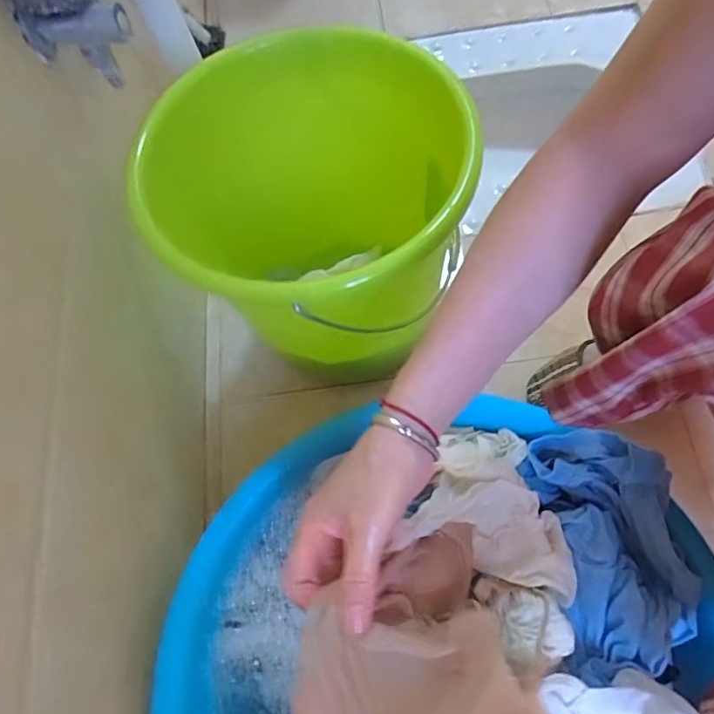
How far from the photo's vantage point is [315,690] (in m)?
0.28

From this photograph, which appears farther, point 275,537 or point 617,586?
point 275,537

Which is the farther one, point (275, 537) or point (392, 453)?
point (275, 537)

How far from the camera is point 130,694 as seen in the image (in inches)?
18.10

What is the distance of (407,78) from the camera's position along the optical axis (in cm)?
54.3

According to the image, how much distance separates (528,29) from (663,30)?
79.6cm

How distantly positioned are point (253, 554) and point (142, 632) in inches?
4.49

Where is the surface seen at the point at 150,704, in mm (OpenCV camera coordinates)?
(-182, 311, 477)

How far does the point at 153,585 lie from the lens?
1.732 feet

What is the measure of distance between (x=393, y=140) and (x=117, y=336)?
1.204ft

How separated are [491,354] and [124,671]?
1.342 ft

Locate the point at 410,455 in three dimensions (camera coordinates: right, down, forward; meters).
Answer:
(0.034, 0.061, 0.322)

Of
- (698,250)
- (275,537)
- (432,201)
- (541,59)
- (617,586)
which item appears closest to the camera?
(698,250)

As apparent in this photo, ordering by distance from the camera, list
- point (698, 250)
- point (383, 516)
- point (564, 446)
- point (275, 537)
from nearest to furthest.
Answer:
point (698, 250) < point (383, 516) < point (564, 446) < point (275, 537)

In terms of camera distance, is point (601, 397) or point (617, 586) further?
point (617, 586)

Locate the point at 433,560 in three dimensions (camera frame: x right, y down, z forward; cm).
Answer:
(5.8, 15.1, 38.2)

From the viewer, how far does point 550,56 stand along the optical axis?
928mm

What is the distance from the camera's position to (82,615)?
421 millimetres

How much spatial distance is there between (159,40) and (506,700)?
2.526ft

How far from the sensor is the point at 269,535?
0.52 meters

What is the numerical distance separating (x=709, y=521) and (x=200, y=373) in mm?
668

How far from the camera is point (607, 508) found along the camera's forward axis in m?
0.45

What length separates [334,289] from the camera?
438mm
